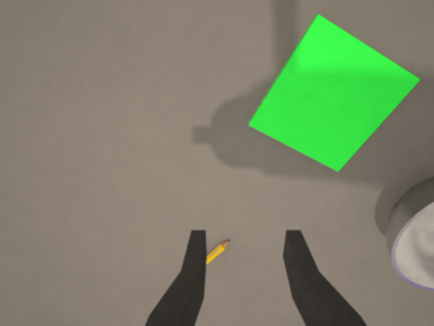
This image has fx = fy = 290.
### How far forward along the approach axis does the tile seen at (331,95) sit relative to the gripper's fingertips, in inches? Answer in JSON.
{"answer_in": 4.2}

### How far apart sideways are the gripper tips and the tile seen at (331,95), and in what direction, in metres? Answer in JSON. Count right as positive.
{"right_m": 0.068}

